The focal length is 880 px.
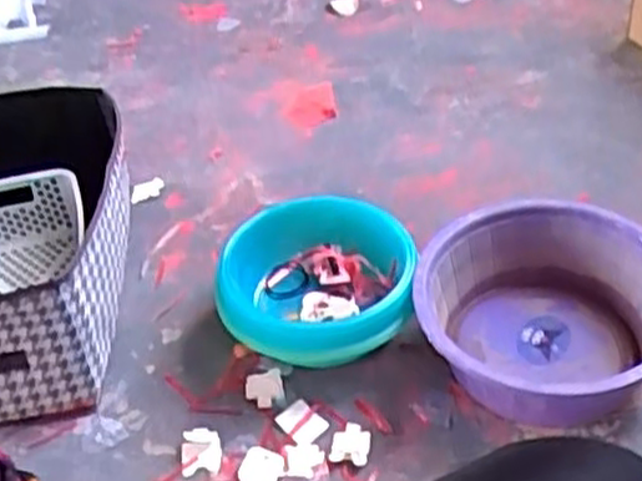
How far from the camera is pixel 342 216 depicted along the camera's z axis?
3.519 ft

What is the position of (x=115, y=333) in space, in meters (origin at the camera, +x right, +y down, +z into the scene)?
(-0.254, 0.115, 1.109)

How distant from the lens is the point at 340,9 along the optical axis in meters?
1.817

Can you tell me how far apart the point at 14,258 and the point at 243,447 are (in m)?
0.539

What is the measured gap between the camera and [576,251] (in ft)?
3.442

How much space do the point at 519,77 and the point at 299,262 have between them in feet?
1.832

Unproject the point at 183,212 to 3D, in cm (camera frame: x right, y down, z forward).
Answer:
(-20.9, -4.3, 136.5)

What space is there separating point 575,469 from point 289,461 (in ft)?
1.933

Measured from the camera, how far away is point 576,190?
130.8 centimetres

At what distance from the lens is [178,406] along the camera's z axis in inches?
40.27

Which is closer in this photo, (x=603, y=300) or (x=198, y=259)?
(x=603, y=300)

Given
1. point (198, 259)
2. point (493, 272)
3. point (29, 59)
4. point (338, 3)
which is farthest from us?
point (29, 59)

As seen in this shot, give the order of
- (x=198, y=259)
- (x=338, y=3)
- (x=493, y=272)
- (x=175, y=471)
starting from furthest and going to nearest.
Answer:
1. (x=338, y=3)
2. (x=198, y=259)
3. (x=493, y=272)
4. (x=175, y=471)

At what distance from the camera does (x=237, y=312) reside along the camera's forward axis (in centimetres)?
99.0

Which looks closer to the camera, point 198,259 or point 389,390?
point 389,390

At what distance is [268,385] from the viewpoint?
3.341 feet

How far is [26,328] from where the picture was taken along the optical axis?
96.6 cm

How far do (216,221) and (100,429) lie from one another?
40.0cm

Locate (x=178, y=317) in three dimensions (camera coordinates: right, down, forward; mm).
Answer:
(-182, 98, 1144)

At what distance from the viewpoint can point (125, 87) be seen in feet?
5.957

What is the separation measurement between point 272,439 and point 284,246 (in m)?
0.241

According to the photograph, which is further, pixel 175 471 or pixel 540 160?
pixel 540 160

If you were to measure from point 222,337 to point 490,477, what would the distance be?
0.706 meters
